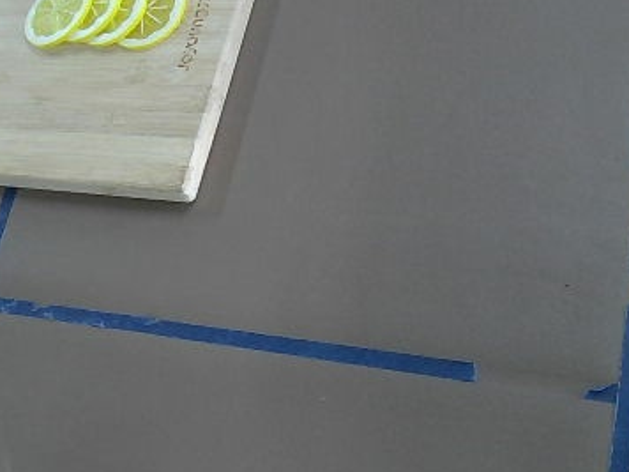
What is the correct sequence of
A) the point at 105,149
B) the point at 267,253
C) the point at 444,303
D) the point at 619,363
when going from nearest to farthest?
the point at 619,363 < the point at 444,303 < the point at 267,253 < the point at 105,149

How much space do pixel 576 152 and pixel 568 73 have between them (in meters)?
0.05

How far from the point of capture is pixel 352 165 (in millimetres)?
487

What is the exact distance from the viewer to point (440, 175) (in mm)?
469

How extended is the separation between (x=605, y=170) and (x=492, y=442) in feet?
0.51

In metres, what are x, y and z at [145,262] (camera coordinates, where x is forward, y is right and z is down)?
(0.498, -0.104, 0.016)

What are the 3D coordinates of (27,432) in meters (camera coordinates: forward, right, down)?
(0.470, -0.171, 0.117)

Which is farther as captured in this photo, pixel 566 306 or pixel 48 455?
pixel 48 455

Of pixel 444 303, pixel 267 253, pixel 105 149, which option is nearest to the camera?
pixel 444 303

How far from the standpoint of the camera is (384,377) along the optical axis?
42.9 centimetres

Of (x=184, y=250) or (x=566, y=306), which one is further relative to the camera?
(x=184, y=250)

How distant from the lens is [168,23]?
548 mm

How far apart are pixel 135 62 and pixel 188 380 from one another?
222 mm

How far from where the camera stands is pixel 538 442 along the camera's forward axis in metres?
0.40

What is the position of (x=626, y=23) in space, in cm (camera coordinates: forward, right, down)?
(47.8, 17.3, -11.7)

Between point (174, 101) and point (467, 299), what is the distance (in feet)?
0.74

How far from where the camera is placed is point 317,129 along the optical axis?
0.51m

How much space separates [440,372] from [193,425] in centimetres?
13.8

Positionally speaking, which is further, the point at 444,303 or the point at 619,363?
the point at 444,303

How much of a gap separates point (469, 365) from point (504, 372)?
18 mm

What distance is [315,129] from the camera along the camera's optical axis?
50.5cm

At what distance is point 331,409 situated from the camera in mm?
429

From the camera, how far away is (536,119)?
1.536 ft
